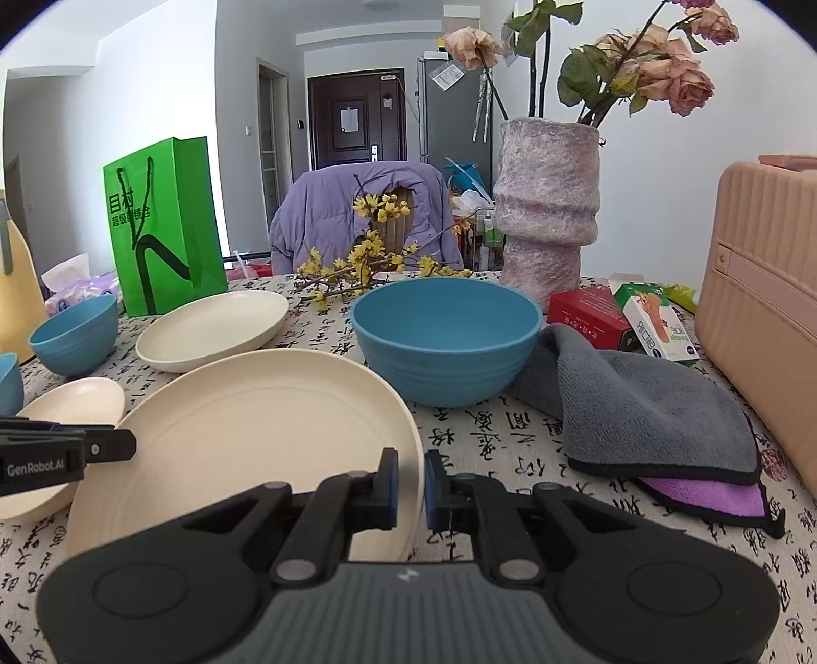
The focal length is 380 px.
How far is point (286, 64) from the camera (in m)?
3.000
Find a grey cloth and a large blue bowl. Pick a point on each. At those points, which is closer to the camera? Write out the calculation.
Grey cloth: at (637, 416), depth ≈ 20.4 cm
Large blue bowl: at (440, 351), depth ≈ 23.1 cm
Comparison: 20.4 < 23.1
Answer: grey cloth
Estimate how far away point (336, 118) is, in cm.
390.8
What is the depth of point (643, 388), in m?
0.239
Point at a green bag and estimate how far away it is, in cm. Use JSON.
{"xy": [160, 187], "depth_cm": 41.4}
